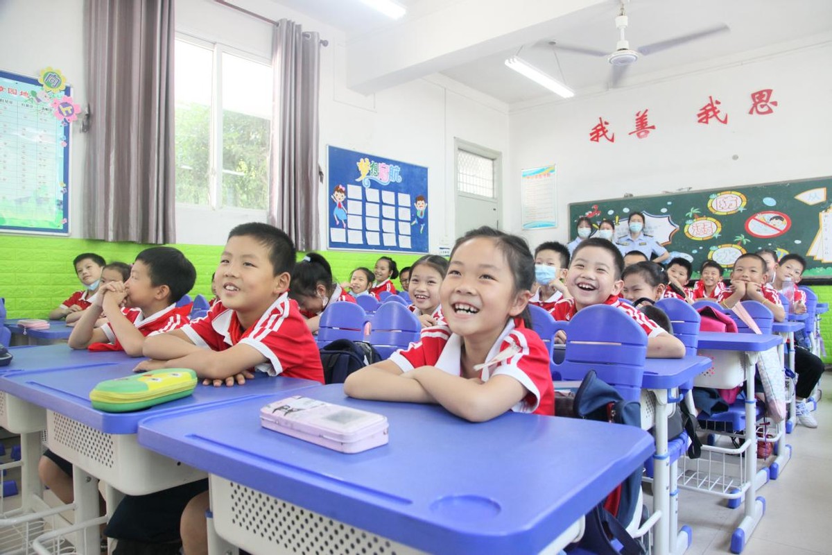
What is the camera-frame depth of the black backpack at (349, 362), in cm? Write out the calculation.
Opposite edges: (320, 358), (381, 358)
True size parallel to the image plane ~ 18.6 cm
Apparent size = 381 - 320 = 61 px
Focal length ~ 550 px
Distance from the camera = focal length * true size / apparent size = 550 * 18.6 / 61 = 167.7 cm
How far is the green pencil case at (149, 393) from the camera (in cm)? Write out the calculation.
Opposite edges: (90, 402), (198, 379)
True size parallel to the image plane ~ 20.1 cm
Apparent size = sqrt((198 - 90)**2 + (402 - 379)**2) = 110 px
Distance from the camera = focal length * true size / apparent size = 550 * 20.1 / 110 = 100.5 cm
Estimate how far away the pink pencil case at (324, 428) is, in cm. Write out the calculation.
Opposite edges: (260, 409), (388, 440)
True size parallel to the image plane ~ 18.5 cm
Apparent size = sqrt((388 - 260)**2 + (440 - 409)**2) = 132 px
Distance from the camera = focal length * true size / apparent size = 550 * 18.5 / 132 = 77.1 cm
